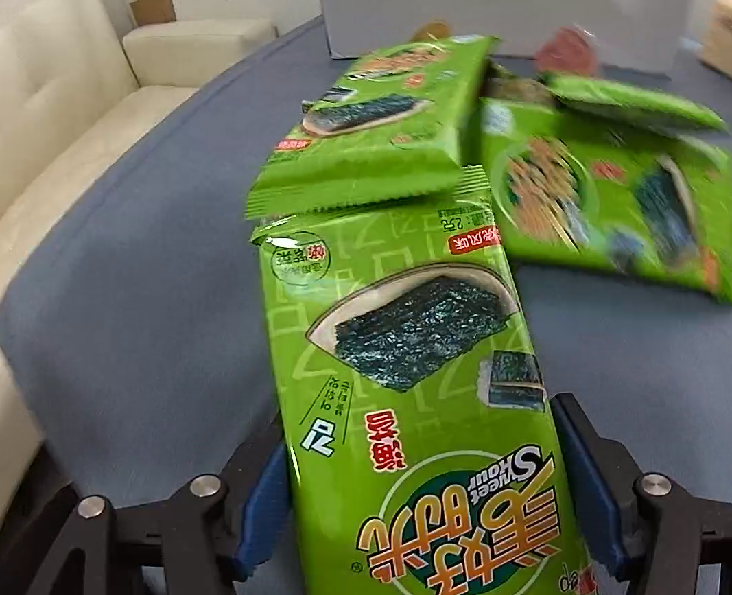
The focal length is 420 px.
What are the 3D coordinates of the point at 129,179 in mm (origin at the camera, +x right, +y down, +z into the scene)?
(-170, -81, 256)

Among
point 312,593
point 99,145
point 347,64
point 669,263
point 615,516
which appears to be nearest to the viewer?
point 615,516

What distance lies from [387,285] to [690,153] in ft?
0.502

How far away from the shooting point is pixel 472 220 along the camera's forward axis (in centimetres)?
11.4

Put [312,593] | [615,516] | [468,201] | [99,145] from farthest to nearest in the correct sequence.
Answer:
1. [99,145]
2. [468,201]
3. [312,593]
4. [615,516]

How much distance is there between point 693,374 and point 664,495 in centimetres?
9.4

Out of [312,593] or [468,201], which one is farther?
[468,201]

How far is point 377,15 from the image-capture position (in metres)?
0.263

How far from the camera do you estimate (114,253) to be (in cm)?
21.6

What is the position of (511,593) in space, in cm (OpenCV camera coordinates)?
(3.2, 7.1, 7.8)

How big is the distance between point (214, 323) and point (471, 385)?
0.120m

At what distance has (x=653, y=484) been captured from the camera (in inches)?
2.58

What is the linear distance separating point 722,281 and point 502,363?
12.2 cm

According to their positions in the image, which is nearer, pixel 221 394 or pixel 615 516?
pixel 615 516

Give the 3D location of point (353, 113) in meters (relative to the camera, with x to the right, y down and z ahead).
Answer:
(-0.006, -0.069, 0.149)

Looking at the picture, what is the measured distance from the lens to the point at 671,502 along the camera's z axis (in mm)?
59

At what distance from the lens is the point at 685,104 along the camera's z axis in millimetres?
120

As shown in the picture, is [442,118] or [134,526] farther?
[442,118]

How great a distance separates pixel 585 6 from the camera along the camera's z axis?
222 millimetres

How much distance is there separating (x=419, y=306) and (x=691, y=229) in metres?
0.128

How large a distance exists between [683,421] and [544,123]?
13.5cm

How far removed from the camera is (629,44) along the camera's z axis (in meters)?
0.236

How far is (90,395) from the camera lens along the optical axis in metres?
0.167
